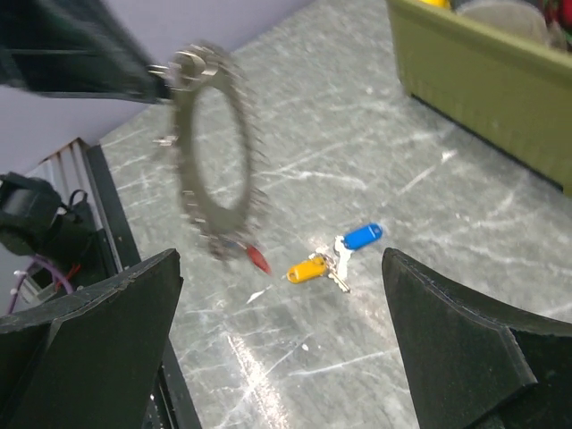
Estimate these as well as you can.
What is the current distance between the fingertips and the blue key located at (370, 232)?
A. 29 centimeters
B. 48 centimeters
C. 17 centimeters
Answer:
A.
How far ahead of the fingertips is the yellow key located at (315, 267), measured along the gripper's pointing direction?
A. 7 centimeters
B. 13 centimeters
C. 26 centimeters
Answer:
B.
